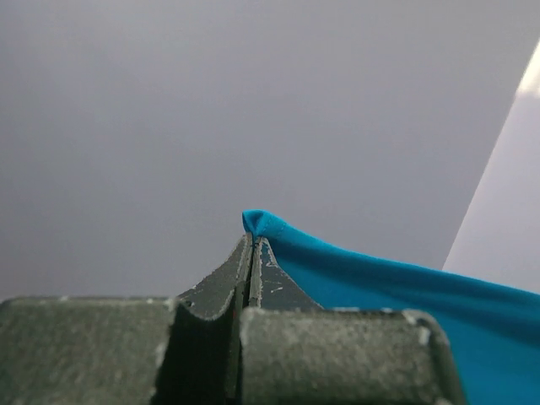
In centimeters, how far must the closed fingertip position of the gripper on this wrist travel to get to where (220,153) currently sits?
57.7

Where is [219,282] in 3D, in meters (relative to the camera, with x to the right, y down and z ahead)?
(-0.013, 0.021, 0.091)

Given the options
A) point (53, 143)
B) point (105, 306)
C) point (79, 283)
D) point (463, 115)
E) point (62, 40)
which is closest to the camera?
point (105, 306)

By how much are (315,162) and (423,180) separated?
12.96 inches

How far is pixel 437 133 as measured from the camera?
84.8 centimetres

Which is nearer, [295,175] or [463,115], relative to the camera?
[295,175]

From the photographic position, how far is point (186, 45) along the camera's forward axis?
0.62m

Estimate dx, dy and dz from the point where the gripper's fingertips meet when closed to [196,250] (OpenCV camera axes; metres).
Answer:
(-0.161, 0.087, 0.612)

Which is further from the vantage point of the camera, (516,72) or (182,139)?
(516,72)

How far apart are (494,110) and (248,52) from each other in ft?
2.24

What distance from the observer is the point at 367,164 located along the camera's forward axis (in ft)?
2.69

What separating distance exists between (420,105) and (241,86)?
0.45 m

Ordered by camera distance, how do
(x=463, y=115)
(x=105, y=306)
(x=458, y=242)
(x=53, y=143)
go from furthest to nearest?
(x=458, y=242)
(x=463, y=115)
(x=53, y=143)
(x=105, y=306)

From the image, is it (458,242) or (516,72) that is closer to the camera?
(516,72)

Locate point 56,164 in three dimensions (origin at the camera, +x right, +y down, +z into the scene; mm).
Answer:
(-402, -77, 621)

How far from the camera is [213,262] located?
785 millimetres

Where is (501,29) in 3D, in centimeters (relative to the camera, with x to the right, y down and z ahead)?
(56.6, -42.7, 79.4)

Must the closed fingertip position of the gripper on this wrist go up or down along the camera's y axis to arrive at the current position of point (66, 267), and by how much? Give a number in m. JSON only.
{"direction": "down", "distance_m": 0.115}

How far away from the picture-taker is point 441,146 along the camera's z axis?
2.839 feet

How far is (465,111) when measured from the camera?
848 millimetres

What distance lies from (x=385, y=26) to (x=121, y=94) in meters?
0.57

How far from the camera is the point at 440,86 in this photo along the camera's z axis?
801 millimetres

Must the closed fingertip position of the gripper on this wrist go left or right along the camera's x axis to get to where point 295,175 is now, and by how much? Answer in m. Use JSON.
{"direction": "right", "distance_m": 0.069}

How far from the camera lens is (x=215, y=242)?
0.77 meters

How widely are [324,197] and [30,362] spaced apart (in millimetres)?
802

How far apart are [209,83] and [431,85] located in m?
0.53

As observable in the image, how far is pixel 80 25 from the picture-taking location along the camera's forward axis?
56.0cm
